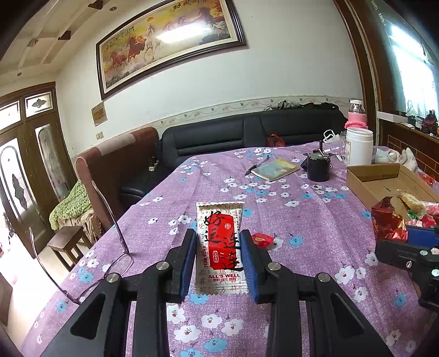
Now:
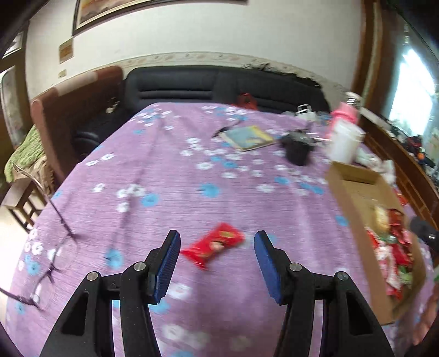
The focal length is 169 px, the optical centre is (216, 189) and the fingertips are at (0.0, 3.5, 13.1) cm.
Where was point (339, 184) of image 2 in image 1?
[358, 184]
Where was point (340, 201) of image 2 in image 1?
[362, 198]
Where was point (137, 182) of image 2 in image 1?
[184, 214]
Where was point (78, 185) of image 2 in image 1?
[133, 220]
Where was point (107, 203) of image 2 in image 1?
[160, 230]
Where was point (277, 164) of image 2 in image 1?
[302, 185]
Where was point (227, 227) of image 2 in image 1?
[260, 236]
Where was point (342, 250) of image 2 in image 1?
[370, 238]
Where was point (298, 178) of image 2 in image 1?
[322, 191]
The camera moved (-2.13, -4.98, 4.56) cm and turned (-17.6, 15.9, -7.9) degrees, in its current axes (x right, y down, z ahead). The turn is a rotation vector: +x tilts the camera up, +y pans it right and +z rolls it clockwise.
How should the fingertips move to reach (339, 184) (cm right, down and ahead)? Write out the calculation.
In image 1: (358, 184)
Lens distortion: too large to triangulate
Depth ≈ 23.5 cm
Right of the camera ≈ 21.1 cm
Down from the camera ≈ -0.9 cm
Offset = (right, down, depth) - fingertips = (21.1, -0.9, 23.5) - (0.0, 3.5, 13.1) = (21.1, -4.4, 10.4) cm
Would closing now pinch that exact spot? no
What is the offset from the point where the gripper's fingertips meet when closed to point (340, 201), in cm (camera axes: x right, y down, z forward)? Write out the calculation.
In image 1: (362, 198)
Lens distortion: too large to triangulate
Depth ≈ 23.5 cm
Right of the camera ≈ 21.4 cm
Down from the camera ≈ 2.0 cm
Offset = (right, down, depth) - fingertips = (21.4, 2.0, 23.5) - (0.0, 3.5, 13.1) = (21.4, -1.5, 10.4) cm
Would closing now pinch that exact spot? no
